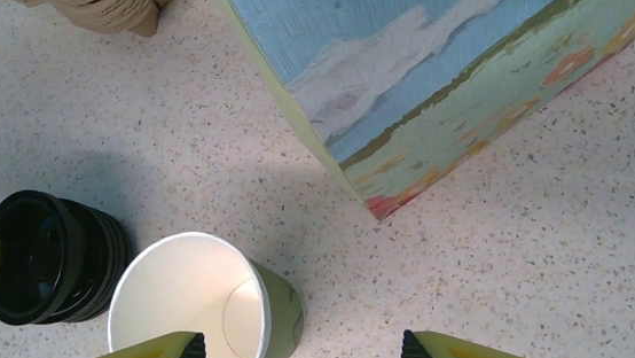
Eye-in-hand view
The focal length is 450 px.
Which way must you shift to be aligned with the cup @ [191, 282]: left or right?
left
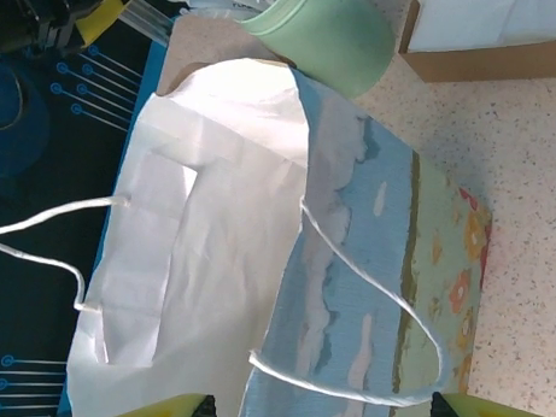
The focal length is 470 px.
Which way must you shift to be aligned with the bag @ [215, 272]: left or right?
left
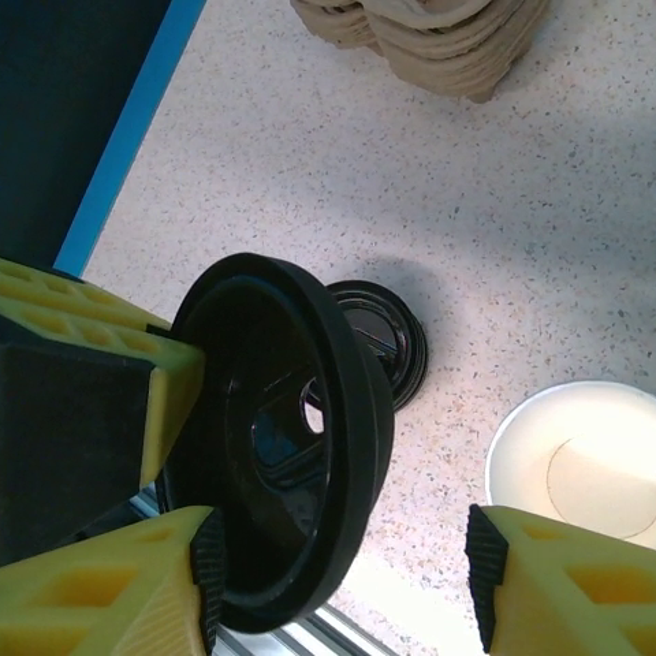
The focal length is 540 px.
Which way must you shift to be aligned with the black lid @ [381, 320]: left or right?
right
